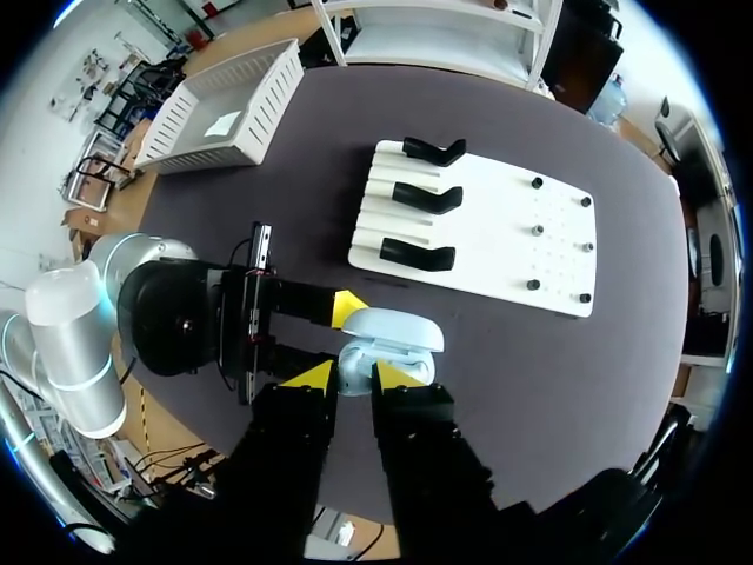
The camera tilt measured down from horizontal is 80°.
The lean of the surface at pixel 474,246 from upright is 89°.
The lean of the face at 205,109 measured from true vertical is 88°.
